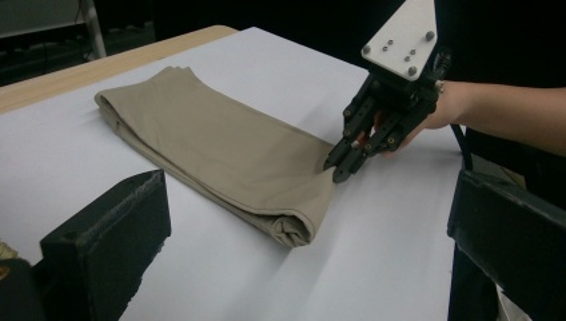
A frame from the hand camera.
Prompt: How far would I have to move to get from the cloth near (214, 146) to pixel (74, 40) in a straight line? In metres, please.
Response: My estimate is 2.155 m.

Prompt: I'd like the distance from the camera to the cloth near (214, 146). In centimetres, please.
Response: Close to 34.8 cm.

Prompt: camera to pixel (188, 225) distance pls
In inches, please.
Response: Close to 10.6 in.

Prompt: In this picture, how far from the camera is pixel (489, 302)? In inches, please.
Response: Around 10.5 in.

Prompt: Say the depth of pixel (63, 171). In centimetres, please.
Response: Pixel (63, 171) sits about 28.9 cm away.

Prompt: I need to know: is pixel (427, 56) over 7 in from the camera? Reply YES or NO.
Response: YES.

